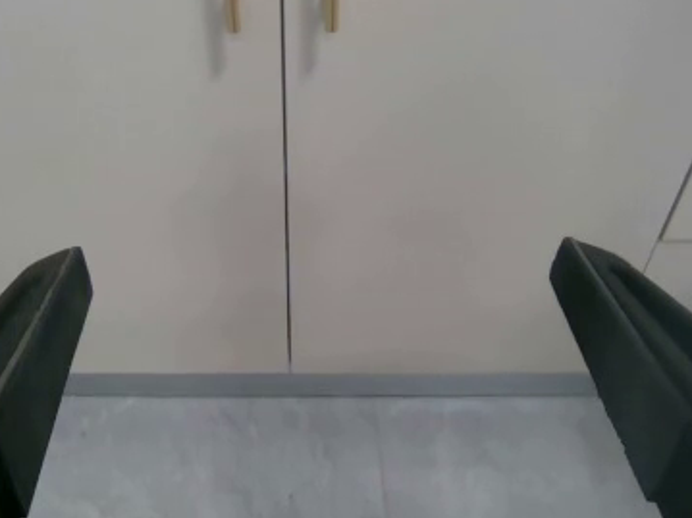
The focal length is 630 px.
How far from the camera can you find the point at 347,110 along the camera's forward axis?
0.616 metres

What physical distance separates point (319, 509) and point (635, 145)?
58.2cm

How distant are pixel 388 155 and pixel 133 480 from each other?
57.4 centimetres

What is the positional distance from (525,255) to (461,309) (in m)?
0.103

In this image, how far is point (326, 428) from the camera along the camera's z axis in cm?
92.9

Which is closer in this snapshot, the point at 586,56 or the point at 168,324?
the point at 586,56

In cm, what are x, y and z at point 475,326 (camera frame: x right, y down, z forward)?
(16.1, 8.7, 81.6)

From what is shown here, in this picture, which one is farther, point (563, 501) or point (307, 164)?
point (563, 501)

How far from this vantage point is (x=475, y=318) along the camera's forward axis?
0.808m

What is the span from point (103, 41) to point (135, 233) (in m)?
0.217

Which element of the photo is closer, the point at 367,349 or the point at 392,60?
the point at 392,60

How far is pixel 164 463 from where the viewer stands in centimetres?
87.1

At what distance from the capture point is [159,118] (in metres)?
0.604

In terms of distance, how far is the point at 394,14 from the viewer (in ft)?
1.841

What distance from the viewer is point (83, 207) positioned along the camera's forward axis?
0.661 metres

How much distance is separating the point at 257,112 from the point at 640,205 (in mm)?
419

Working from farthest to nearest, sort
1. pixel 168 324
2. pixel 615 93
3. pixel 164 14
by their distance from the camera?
pixel 168 324 → pixel 615 93 → pixel 164 14

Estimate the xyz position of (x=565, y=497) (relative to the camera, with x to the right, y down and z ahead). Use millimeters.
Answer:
(297, 327, 872)

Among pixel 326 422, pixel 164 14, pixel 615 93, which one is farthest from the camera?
pixel 326 422

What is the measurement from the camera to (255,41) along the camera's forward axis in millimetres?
566

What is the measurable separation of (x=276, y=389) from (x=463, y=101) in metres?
0.534

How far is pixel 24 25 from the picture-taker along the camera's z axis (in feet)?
1.765

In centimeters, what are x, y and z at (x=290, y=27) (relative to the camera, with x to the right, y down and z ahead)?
(-5.1, -20.2, 56.1)
